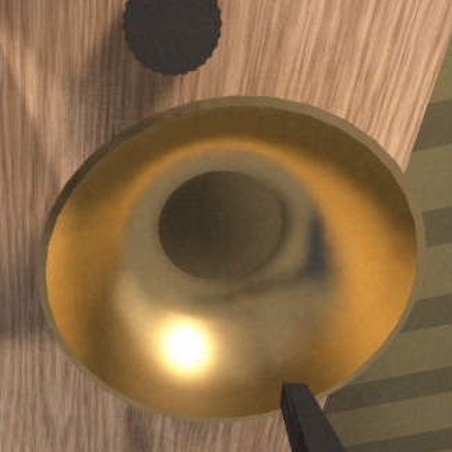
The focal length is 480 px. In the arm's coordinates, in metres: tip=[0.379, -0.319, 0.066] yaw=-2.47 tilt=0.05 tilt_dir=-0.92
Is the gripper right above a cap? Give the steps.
Cap: at (172, 23)
Spot straight below the gripper: (147, 236)
Offset right in the picture ≈ 0.012 m
Offset up in the picture ≈ 0.089 m
Picture right, in the arm's axes = (cos(yaw), sin(yaw)) = (cos(-2.47), sin(-2.47)) = (-0.783, -0.622)
Picture up, in the arm's axes = (-sin(yaw), cos(yaw)) = (0.622, -0.783)
Move = offset right × picture right + offset up × picture up = 0.012 × (-0.783, -0.622) + 0.089 × (0.622, -0.783) = (0.046, -0.077) m
Target = tip + move = (0.379, -0.319) + (0.046, -0.077) = (0.425, -0.396) m
Distance to move = √(0.046² + (-0.077)²) = 0.090 m
Lined up (within 0.02 m)? 0.090 ≥ 0.02, so no
